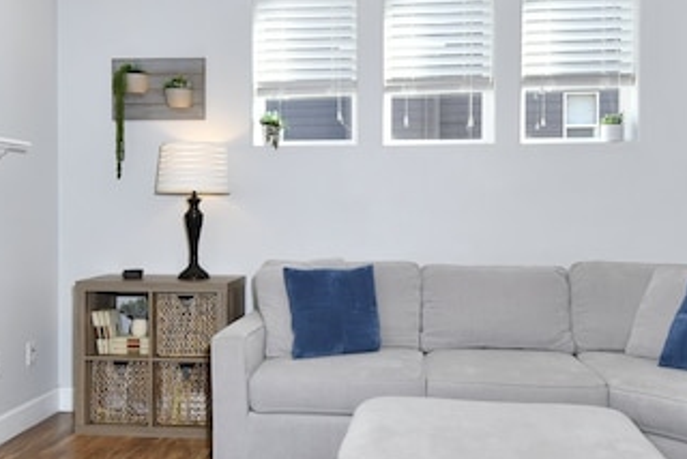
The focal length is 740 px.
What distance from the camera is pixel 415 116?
3898 millimetres

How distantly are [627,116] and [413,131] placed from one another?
3.57ft

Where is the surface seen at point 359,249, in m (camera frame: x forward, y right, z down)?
(3.89, 0.08, 0.10)

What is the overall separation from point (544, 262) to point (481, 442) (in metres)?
1.85

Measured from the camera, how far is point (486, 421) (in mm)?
2279

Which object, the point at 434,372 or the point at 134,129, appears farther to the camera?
the point at 134,129

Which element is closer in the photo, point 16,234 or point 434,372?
point 434,372

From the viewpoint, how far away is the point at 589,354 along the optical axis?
3294mm

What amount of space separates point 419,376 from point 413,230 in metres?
1.04

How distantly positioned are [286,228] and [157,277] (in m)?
0.71

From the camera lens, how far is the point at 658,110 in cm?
368

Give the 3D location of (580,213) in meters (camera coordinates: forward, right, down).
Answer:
(3.76, 1.19, -0.08)

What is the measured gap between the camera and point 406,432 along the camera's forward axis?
219 cm

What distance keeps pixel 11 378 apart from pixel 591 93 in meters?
3.21

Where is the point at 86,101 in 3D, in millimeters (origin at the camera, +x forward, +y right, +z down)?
(4020, -1408, -702)

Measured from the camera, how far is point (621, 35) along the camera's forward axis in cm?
375

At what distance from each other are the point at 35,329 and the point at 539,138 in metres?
2.77

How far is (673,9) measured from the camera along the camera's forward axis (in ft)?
12.0

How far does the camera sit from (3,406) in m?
3.52

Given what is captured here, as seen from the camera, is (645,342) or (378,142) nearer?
(645,342)

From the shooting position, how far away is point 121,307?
3.77m
